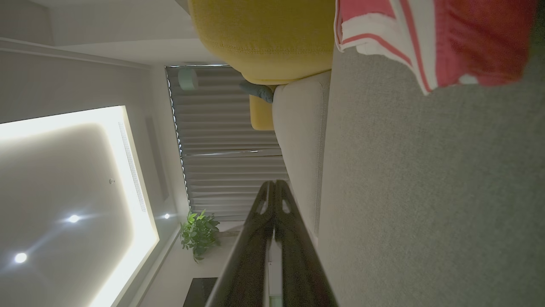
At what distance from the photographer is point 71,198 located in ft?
6.367

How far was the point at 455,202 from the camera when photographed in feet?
0.422

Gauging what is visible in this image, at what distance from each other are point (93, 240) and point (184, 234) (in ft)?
4.812

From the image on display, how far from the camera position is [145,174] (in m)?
3.265

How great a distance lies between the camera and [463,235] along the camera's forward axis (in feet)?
0.408

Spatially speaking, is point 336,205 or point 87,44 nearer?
point 336,205

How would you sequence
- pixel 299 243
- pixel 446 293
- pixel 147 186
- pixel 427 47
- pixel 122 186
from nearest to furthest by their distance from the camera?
pixel 299 243, pixel 427 47, pixel 446 293, pixel 122 186, pixel 147 186

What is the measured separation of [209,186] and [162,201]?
868mm

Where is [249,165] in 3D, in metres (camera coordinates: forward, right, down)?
(4.022, -0.443, -0.090)

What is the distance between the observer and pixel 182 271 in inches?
126.86

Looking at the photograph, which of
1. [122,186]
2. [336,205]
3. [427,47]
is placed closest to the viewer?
[427,47]

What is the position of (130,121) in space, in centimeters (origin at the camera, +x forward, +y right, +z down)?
(292.3, -200.2, -68.6)

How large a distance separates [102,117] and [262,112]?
1879mm

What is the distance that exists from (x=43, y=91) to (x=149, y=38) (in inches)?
41.74

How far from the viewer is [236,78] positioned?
349.0cm

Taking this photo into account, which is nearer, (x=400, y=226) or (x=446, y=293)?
(x=446, y=293)

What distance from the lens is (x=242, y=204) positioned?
168.69 inches

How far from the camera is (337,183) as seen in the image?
32.6 centimetres

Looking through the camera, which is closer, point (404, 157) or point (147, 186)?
point (404, 157)

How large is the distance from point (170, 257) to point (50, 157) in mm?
2381

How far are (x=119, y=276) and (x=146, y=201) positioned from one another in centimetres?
104.4

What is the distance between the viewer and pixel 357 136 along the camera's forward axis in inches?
9.86

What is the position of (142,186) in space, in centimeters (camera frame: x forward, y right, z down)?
(305.4, -190.7, 23.8)
